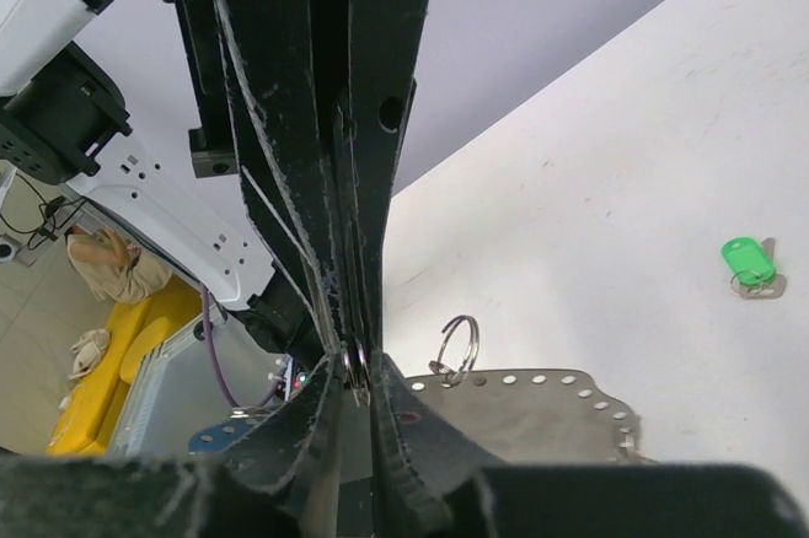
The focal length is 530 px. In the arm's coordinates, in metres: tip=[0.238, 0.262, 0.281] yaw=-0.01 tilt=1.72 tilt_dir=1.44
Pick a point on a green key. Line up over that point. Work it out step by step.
Green key: at (745, 257)
Spot straight below the gripper: below the image
Offset right in the image: about 0.145 m
Offset up in the image: about 0.203 m
Image right, in the arm's axes = (cos(yaw), sin(yaw)) = (cos(-0.01), sin(-0.01)) = (1.000, -0.010)
Image up, in the arm's axes = (-sin(yaw), cos(yaw)) = (0.010, 1.000)
Move = offset right * image right + offset up * image up = 0.145 * (1.000, -0.010) + 0.203 * (0.010, 1.000) = (0.147, 0.202) m
Target = tip + move = (0.238, 0.262) + (0.147, 0.202) = (0.385, 0.464) m
Distance to move = sqrt(0.147^2 + 0.202^2) = 0.250 m
Lined up to begin with (within 0.02 m)? 0.250 >= 0.02, so no
